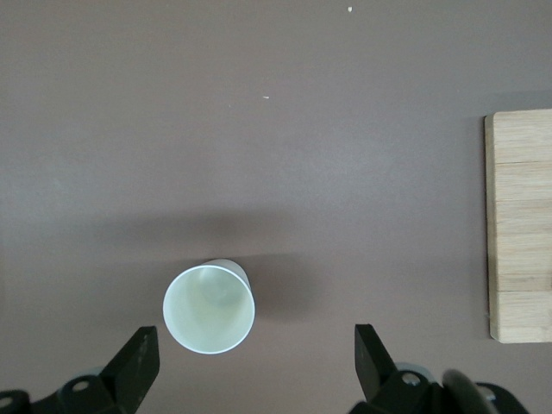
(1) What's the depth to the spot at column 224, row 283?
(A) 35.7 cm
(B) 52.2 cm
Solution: (A) 35.7 cm
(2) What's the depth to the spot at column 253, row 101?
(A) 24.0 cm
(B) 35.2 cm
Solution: (B) 35.2 cm
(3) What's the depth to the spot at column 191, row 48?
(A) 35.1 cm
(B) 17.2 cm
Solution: (A) 35.1 cm
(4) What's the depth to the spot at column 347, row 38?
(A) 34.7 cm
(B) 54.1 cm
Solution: (A) 34.7 cm
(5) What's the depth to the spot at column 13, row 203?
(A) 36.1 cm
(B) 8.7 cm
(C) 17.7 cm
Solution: (A) 36.1 cm
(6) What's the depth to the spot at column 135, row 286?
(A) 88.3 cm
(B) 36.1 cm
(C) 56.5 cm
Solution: (B) 36.1 cm
